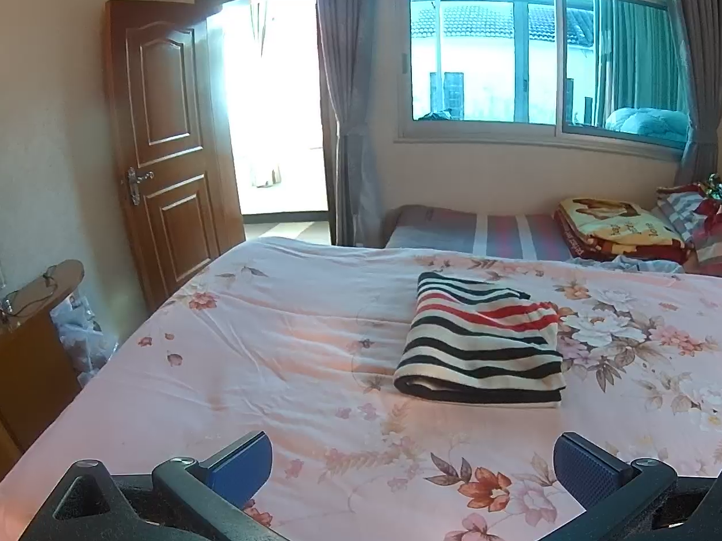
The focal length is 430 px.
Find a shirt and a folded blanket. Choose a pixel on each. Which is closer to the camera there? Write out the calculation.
Shirt: at (479, 345), depth ~ 59.3 cm
Folded blanket: at (622, 229), depth ~ 164.8 cm
Compare the depths: 59.3 < 164.8
Closer to the camera: shirt
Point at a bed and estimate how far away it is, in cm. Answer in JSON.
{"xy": [240, 348], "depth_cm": 64.4}
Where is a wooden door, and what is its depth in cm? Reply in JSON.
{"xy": [168, 141], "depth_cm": 192.3}
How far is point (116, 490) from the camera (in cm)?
7.3
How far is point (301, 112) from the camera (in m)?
3.27
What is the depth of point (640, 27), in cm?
205.8
